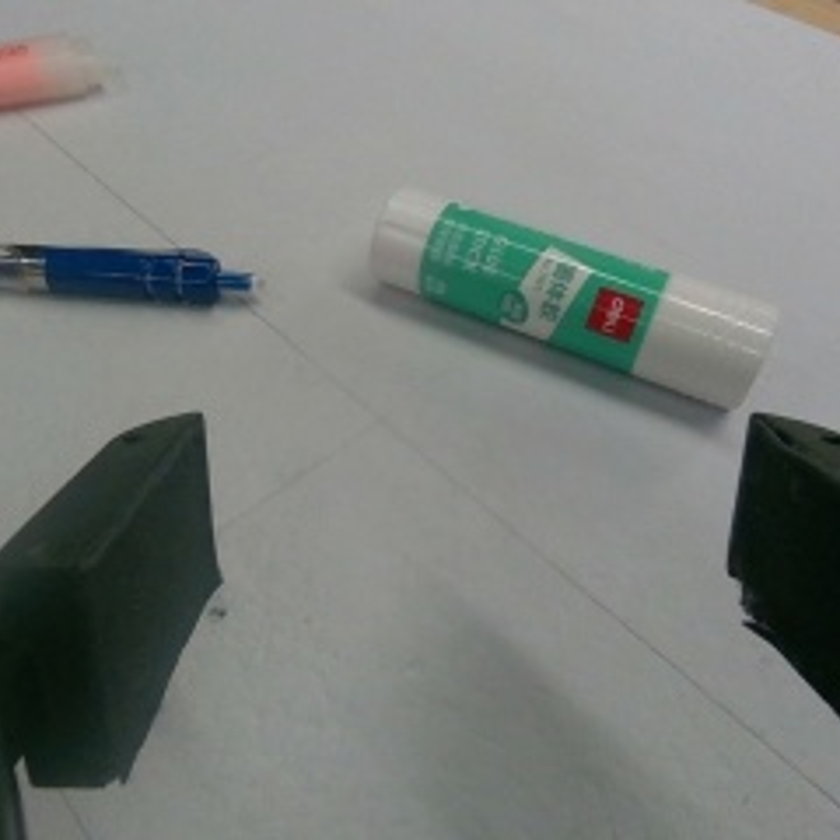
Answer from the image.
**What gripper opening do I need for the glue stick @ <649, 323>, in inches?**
1

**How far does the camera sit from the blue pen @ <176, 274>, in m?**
0.19

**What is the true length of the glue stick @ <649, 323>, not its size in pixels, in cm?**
9

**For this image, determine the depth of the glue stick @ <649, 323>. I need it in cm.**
17

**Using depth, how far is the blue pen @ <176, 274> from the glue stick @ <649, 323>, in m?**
0.12

